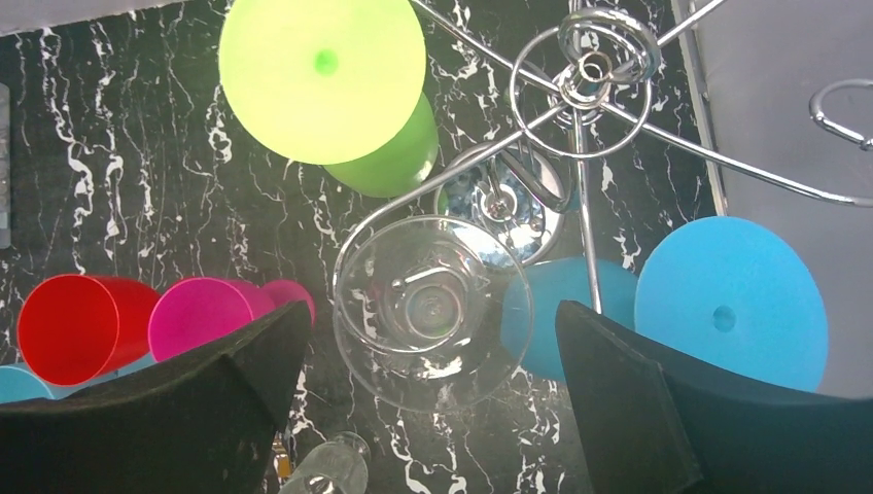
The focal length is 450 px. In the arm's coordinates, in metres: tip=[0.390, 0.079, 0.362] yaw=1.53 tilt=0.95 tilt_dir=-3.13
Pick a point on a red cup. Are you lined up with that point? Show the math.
Red cup: at (82, 319)
Spot straight below the gripper: (433, 307)
Gap right in the image ≈ -0.314 m
Gap up in the image ≈ -0.019 m
Image right, in the arm's axes = (cos(yaw), sin(yaw)) = (cos(1.53), sin(1.53)) = (0.041, 0.999)
Image up, in the arm's axes = (-sin(yaw), cos(yaw)) = (-0.999, 0.041)
Move = gap right * image right + gap up * image up = -0.314 * (0.041, 0.999) + (-0.019) * (-0.999, 0.041) = (0.006, -0.314) m
New position = tip + move = (0.390, 0.079) + (0.006, -0.314) = (0.396, -0.235) m
Distance to move = sqrt(0.006^2 + (-0.314)^2) = 0.314 m
Lined up (within 0.02 m)? 0.314 >= 0.02, so no
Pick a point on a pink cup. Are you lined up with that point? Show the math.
Pink cup: at (207, 306)
Spot straight below the gripper: (433, 307)
Gap right in the image ≈ -0.195 m
Gap up in the image ≈ -0.007 m
Image right, in the arm's axes = (cos(yaw), sin(yaw)) = (cos(1.53), sin(1.53)) = (0.041, 0.999)
Image up, in the arm's axes = (-sin(yaw), cos(yaw)) = (-0.999, 0.041)
Move = gap right * image right + gap up * image up = -0.195 * (0.041, 0.999) + (-0.007) * (-0.999, 0.041) = (-0.001, -0.195) m
New position = tip + move = (0.390, 0.079) + (-0.001, -0.195) = (0.389, -0.116) m
Distance to move = sqrt((-0.001)^2 + (-0.195)^2) = 0.195 m
Lined up (within 0.02 m)? 0.195 >= 0.02, so no
